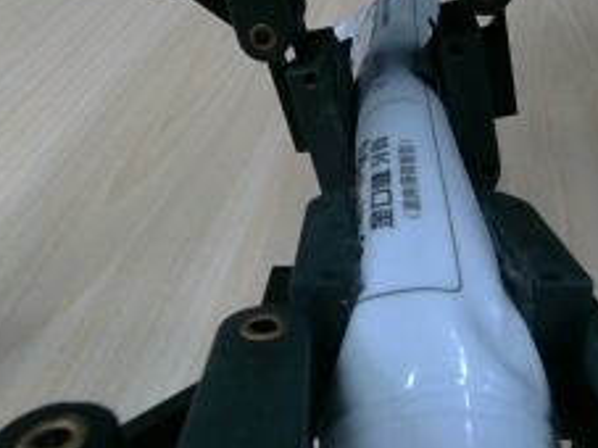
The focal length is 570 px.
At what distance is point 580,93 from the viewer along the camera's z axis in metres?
0.243

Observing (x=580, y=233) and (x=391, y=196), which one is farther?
(x=580, y=233)

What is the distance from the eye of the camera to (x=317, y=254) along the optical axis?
0.083m

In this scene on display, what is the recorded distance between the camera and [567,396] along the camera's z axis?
2.93 inches

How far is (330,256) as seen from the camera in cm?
8.2

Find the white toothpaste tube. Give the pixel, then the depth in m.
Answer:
(422, 222), 0.082 m

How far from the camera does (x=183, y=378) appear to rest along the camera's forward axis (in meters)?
0.181

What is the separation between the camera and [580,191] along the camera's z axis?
20.1 cm

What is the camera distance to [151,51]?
34.8 cm

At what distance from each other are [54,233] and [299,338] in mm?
199

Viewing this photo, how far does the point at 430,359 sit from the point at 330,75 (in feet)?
0.243

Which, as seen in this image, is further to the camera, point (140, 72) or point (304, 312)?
point (140, 72)

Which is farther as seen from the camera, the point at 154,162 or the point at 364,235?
the point at 154,162

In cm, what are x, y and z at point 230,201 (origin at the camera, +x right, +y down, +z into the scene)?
(-2.7, -0.9, 23.6)

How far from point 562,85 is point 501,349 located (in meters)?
0.222

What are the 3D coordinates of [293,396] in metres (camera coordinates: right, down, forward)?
(0.000, 0.018, 0.060)

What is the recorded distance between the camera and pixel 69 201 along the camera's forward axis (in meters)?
0.256

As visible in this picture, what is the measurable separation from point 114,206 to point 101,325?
6.2cm
